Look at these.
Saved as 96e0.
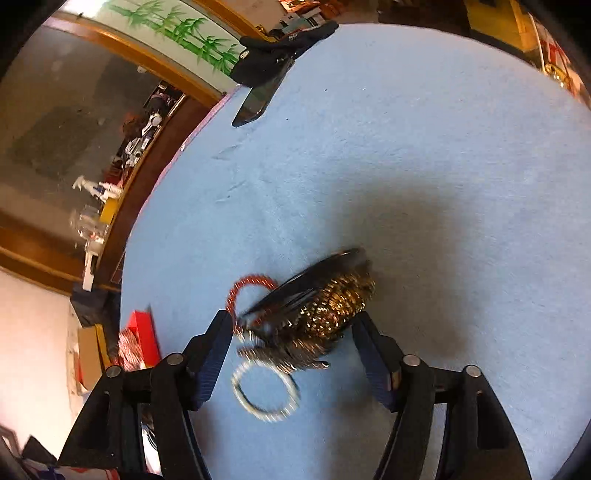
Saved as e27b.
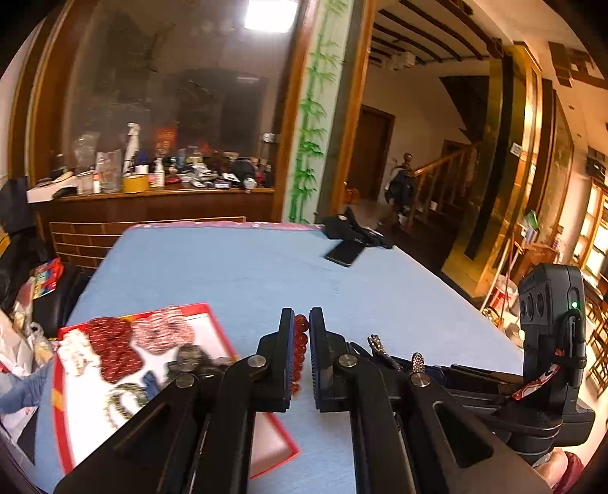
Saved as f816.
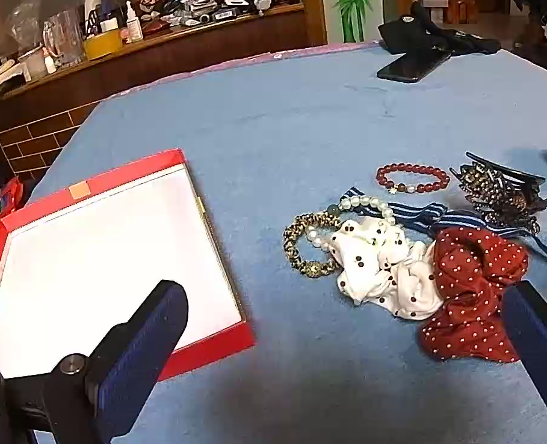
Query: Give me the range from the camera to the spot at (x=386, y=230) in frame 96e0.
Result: Approximately 13.5 cm.
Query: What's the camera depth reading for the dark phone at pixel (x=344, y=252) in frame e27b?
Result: Approximately 65.1 cm.
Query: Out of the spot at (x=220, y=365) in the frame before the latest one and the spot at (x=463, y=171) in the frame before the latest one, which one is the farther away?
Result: The spot at (x=463, y=171) in the frame before the latest one.
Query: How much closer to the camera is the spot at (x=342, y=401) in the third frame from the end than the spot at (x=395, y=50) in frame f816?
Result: 53.9 cm.
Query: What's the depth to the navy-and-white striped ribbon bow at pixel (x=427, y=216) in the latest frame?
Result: Approximately 27.6 cm.
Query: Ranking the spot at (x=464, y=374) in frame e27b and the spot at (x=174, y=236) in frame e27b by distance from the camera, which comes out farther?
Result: The spot at (x=174, y=236) in frame e27b.
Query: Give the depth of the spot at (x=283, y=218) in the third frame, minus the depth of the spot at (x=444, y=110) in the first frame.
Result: 21.8 cm.
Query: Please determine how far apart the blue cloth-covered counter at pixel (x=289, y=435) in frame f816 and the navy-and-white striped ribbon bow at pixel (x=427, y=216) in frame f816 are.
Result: Approximately 19.4 cm.
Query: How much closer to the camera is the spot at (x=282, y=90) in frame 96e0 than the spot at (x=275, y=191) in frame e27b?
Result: 59.8 cm.
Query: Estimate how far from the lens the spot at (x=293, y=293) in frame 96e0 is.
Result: Approximately 12.7 cm.
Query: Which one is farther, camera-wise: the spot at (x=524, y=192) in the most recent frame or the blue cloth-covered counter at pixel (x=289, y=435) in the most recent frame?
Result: The spot at (x=524, y=192) in the most recent frame.
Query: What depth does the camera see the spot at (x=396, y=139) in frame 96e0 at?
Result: Approximately 14.5 cm.
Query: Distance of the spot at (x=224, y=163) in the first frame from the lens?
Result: Approximately 30.8 cm.
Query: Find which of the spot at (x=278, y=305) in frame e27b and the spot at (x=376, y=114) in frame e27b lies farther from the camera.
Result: The spot at (x=376, y=114) in frame e27b.
